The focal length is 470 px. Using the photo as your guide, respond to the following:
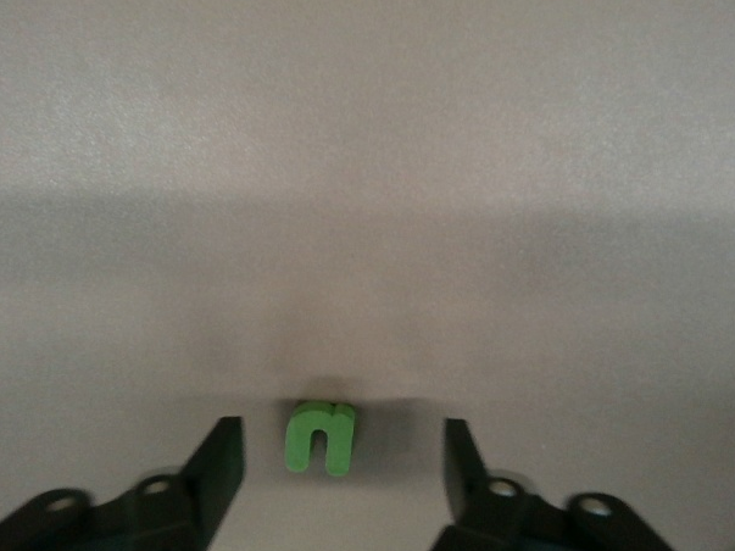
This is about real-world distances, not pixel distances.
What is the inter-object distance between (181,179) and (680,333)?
18.0 cm

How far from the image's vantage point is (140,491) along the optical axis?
0.111m

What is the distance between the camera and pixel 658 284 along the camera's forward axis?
16.1 cm

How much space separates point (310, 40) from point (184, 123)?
49 mm

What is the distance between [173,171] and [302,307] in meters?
0.063

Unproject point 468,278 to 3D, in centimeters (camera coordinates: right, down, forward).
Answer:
(3.5, 0.1, 16.2)

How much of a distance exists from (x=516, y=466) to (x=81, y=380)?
162 mm

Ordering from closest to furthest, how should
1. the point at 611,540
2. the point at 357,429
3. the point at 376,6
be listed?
the point at 611,540, the point at 376,6, the point at 357,429

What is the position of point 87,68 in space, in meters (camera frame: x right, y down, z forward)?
(-0.091, -0.067, 0.153)

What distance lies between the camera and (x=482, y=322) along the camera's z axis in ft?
0.539

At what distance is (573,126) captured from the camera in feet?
0.501

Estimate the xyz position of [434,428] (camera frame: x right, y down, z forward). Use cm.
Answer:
(2.4, 5.6, 17.1)

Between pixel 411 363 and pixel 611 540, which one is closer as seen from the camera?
pixel 611 540

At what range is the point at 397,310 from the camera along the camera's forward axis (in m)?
0.164

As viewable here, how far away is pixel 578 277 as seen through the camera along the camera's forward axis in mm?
161

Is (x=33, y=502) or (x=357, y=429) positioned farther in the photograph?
(x=357, y=429)

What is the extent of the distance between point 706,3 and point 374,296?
0.139 m

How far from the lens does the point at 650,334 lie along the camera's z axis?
164mm

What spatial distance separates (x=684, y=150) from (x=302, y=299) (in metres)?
0.136

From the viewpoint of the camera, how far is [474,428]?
171 millimetres

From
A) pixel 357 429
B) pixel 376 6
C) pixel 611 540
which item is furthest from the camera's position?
pixel 357 429

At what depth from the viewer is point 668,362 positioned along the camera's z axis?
0.166 metres

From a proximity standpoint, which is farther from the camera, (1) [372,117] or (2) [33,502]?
(1) [372,117]
